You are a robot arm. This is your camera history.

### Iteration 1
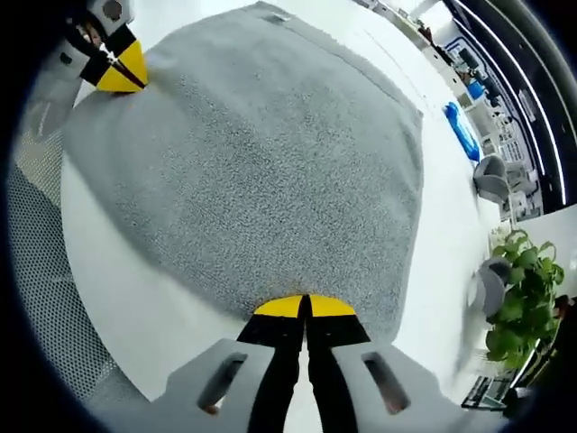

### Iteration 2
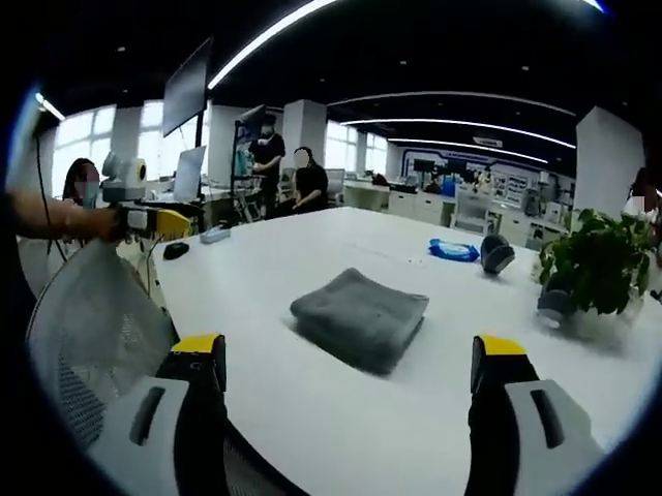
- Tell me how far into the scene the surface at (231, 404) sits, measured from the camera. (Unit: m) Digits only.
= 0.177
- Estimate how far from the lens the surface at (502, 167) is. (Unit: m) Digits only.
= 4.986
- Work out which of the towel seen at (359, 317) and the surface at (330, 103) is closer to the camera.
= towel seen at (359, 317)
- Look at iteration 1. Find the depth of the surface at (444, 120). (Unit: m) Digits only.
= 0.326
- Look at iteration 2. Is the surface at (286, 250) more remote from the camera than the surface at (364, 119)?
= No.
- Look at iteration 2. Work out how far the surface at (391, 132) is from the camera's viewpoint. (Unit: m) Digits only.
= 6.109
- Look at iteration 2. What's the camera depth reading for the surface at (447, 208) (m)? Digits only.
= 2.668
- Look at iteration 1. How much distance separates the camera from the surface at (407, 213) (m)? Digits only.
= 0.172
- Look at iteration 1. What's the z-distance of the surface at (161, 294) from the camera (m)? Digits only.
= 0.087
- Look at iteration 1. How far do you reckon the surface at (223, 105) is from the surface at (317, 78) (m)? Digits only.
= 0.113
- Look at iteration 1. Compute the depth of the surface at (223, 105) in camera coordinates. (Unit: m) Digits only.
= 0.130
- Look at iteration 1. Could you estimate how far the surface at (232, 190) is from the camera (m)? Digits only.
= 0.121
